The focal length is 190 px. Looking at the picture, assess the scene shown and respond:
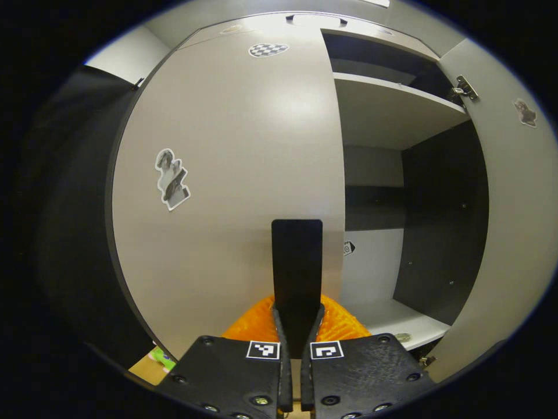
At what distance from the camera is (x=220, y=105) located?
0.481 ft

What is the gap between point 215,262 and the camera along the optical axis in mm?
148

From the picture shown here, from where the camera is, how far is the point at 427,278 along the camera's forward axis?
0.28 meters

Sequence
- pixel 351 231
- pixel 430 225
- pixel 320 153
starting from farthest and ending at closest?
pixel 351 231, pixel 430 225, pixel 320 153

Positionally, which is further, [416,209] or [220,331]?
[416,209]

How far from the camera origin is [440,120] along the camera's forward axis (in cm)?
19.6

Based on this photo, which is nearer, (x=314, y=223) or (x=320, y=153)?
(x=314, y=223)

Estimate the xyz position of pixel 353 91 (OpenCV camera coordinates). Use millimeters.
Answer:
(94, -181, 188)

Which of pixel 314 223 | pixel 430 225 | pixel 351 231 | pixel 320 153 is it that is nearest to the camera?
pixel 314 223

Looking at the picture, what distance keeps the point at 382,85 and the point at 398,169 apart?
0.32 m

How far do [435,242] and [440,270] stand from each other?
0.07 metres

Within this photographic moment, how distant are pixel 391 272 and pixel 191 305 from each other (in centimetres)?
48.6

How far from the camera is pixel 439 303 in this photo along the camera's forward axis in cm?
21.2

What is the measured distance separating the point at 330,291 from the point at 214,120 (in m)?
0.20

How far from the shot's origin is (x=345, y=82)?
16.9 centimetres

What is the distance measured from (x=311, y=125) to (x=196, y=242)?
0.15 m

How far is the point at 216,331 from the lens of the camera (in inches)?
5.90

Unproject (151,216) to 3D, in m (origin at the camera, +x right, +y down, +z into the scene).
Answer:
(-0.124, 0.007, 0.149)

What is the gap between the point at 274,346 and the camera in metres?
0.06

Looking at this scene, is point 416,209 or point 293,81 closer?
point 293,81

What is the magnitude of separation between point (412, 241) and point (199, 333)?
0.47 metres

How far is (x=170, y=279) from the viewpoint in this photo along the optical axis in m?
0.15

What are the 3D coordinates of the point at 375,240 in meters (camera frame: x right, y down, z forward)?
(0.244, 0.090, 0.421)
